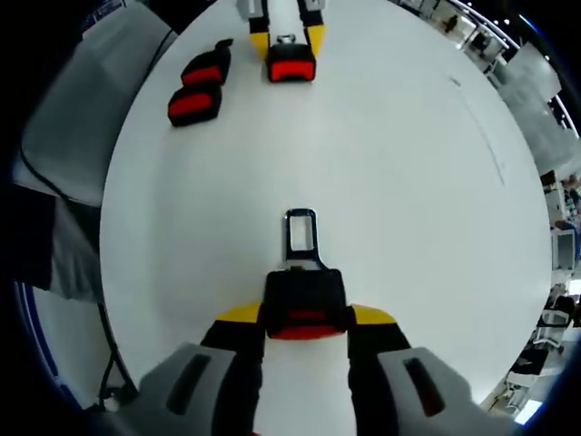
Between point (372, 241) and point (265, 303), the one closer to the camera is point (265, 303).
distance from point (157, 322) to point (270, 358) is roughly 10 cm
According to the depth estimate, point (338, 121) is 17 cm from the camera.
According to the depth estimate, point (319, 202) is 15 cm from the camera.
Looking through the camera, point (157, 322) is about 12 cm away.
